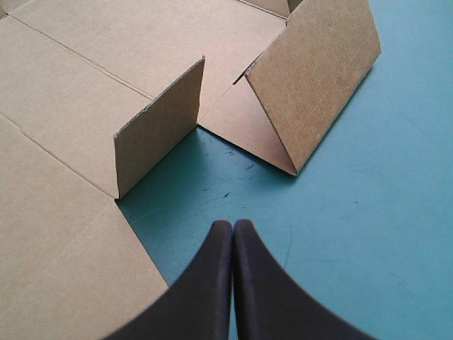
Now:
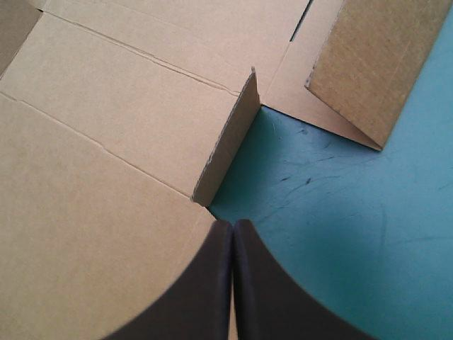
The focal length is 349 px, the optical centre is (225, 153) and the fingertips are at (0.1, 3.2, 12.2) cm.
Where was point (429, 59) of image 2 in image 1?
[341, 118]
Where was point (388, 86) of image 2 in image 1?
[308, 118]
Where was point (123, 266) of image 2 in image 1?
out of view
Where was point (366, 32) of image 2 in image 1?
[297, 61]
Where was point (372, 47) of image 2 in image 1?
[300, 77]
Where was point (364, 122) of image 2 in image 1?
[286, 136]
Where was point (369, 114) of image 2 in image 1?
[290, 132]
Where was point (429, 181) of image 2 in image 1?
[334, 210]
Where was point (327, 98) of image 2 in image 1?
[260, 95]
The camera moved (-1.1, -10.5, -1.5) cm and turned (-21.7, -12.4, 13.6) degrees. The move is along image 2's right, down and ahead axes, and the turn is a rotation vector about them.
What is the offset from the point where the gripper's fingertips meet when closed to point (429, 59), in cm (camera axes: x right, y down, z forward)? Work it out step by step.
Same point in image 1: (341, 118)
Lens distortion: small
Without the rotation = (341, 118) rotated by (21.7, 12.4, -13.6) degrees = (425, -86)
Disparity in y = -86 − 59 = -145 px
Pixels from centre = -86 − 153 = -239 px
Depth = (focal length × move down − pixels from centre × move ahead) ÷ disparity = (349 × (-10.5) − (-239) × (-1.5)) ÷ (-145) = (-3664.5 − 358.5) ÷ (-145) = -4023 ÷ (-145) = 27.7 cm
Right of the camera ≈ 16.0 cm
Down from the camera ≈ -7.4 cm
From the fingertips = (right, down, depth) − fingertips = (16.0, -7.4, 27.7) − (0.1, 3.2, 12.2) = (15.9, -10.6, 15.5) cm
Between the fingers? no
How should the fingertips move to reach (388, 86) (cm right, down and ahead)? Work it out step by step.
Same point in image 1: (308, 118)
Lens distortion: small
Without the rotation = (308, 118) rotated by (21.7, 12.4, -13.6) degrees = (381, -72)
Disparity in y = -72 − 86 = -158 px
Pixels from centre = -72 − 153 = -225 px
Depth = (focal length × move down − pixels from centre × move ahead) ÷ disparity = (349 × (-10.5) − (-225) × (-1.5)) ÷ (-158) = (-3664.5 − 337.5) ÷ (-158) = -4002 ÷ (-158) = 25.3 cm
Right of the camera = (x − centre x) × depth ÷ focal length = (388 − 225) × 25.3 ÷ 349 = 11.8 cm
Down from the camera = (y − centre y) × depth ÷ focal length = (86 − 153) × 25.3 ÷ 349 = -4.9 cm
From the fingertips = (right, down, depth) − fingertips = (11.8, -4.9, 25.3) − (0.1, 3.2, 12.2) = (11.7, -8.1, 13.1) cm
Between the fingers? no
